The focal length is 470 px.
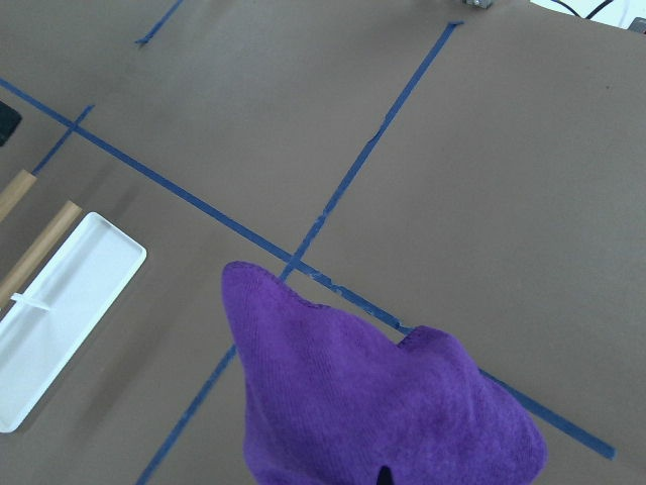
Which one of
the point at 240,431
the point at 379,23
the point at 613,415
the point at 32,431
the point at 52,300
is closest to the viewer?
the point at 613,415

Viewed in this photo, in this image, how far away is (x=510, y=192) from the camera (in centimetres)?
46.3

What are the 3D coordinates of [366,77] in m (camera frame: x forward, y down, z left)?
(0.561, -0.197, -0.051)

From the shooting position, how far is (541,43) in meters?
0.518

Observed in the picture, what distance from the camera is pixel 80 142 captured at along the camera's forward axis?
643 mm

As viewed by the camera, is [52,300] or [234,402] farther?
[52,300]

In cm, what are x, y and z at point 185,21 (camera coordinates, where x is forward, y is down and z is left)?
(68.2, -32.1, 20.3)

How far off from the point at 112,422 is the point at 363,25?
54.3 centimetres

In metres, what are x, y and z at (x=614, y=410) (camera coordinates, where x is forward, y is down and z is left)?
(0.374, 0.136, -0.233)

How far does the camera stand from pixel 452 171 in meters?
0.487

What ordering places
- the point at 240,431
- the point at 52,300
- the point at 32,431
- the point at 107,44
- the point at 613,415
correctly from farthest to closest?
the point at 107,44 → the point at 52,300 → the point at 32,431 → the point at 240,431 → the point at 613,415

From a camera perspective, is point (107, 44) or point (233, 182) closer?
point (233, 182)

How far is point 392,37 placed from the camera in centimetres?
57.4

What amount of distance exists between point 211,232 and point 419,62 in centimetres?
31.5

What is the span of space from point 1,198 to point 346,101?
37.5cm

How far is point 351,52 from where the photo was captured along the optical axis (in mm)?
582

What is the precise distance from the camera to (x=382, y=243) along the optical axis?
0.477 m

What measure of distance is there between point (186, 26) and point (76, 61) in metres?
0.186

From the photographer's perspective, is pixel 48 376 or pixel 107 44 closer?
pixel 48 376

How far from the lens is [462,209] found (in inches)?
18.44

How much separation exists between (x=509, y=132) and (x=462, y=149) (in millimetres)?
50

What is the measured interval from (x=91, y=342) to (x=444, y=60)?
1.683 feet

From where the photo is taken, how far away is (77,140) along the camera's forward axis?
646 mm
